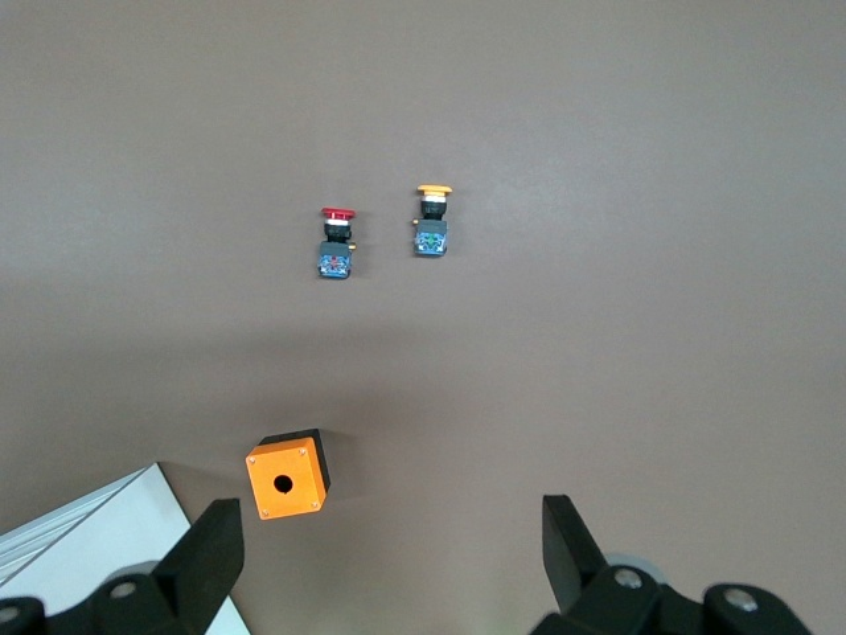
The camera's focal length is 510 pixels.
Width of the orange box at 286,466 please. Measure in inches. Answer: About 3.4 inches across.
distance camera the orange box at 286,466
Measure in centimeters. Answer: Approximately 57.5 centimeters.
